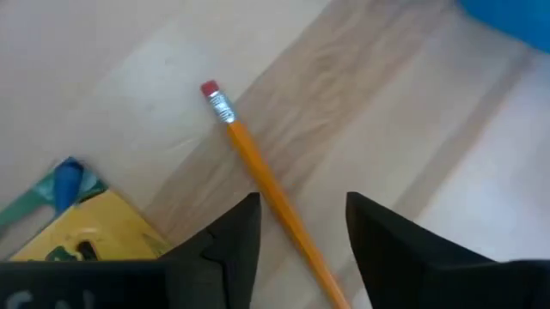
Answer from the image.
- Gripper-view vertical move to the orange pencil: Up.
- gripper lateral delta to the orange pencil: 27 millimetres to the left.
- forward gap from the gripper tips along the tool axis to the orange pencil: 21 millimetres.
